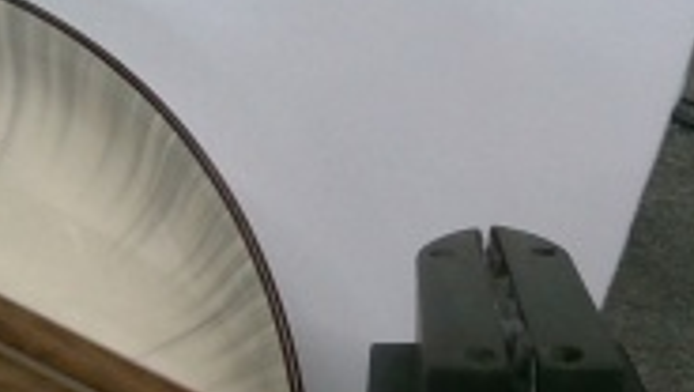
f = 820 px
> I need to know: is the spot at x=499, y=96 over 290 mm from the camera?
No.
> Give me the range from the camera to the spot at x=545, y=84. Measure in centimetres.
17.3 cm or so.
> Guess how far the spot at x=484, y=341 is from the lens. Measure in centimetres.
Roughly 8.2 cm from the viewpoint.
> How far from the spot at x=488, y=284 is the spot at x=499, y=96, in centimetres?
approx 8.6 cm
